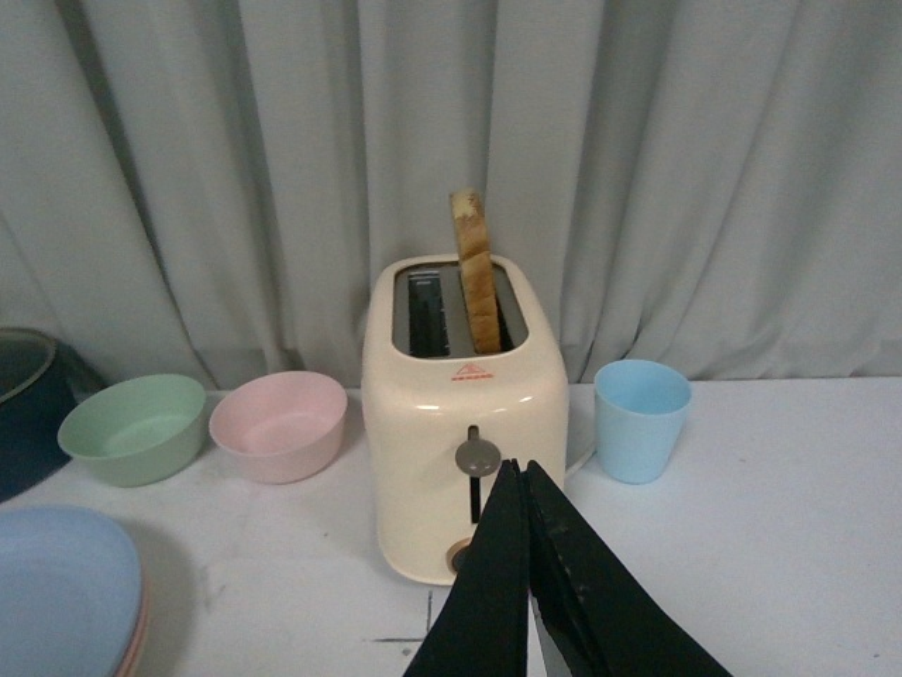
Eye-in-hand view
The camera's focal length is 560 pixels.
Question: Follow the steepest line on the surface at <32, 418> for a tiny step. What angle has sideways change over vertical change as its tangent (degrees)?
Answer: 3 deg

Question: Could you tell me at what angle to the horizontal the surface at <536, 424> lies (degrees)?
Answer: 81 deg

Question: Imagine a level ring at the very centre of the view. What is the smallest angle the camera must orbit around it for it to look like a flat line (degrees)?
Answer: 31 deg

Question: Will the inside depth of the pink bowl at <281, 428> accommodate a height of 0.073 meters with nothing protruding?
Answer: no

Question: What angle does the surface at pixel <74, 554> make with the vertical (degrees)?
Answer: 47 deg

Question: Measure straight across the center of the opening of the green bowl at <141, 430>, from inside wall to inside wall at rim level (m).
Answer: 0.107 meters

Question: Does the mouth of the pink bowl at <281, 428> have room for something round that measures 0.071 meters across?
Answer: yes

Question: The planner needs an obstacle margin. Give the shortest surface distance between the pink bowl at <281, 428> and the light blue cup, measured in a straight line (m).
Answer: 0.211 meters

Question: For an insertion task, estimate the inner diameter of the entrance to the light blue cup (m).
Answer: 0.072 meters

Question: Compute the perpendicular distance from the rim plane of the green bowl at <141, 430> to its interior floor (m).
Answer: 0.044 meters

